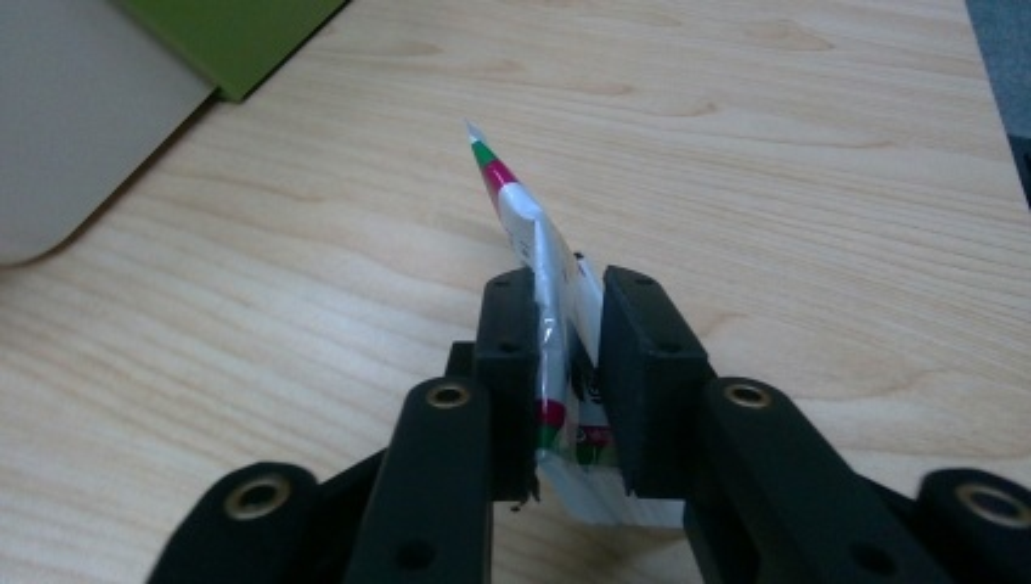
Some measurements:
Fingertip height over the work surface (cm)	3.2
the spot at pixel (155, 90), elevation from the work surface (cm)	2.2
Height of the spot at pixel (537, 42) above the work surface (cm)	0.0
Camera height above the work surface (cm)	12.9
